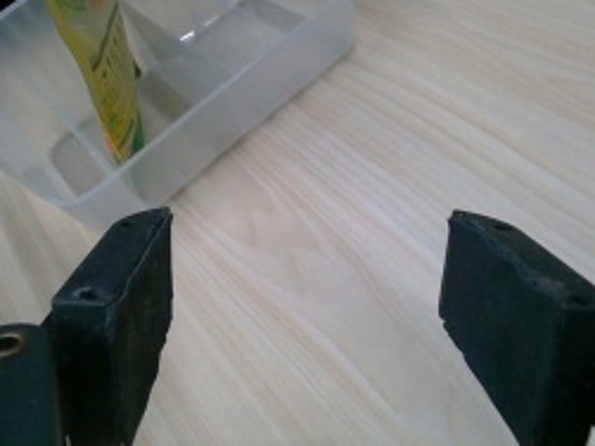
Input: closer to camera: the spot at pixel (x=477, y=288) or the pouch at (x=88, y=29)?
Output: It looks like the spot at pixel (x=477, y=288) is nearer.
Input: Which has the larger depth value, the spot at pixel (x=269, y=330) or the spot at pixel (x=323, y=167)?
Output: I think the spot at pixel (x=323, y=167).
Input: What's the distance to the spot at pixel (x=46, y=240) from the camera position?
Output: The camera is 12.6 inches from the spot at pixel (x=46, y=240).
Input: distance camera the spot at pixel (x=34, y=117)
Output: Roughly 13.8 inches.
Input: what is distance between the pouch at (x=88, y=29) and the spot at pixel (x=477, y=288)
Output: My estimate is 8.7 inches.
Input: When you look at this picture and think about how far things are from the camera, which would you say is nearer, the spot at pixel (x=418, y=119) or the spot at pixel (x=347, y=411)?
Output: Going with the spot at pixel (x=347, y=411).
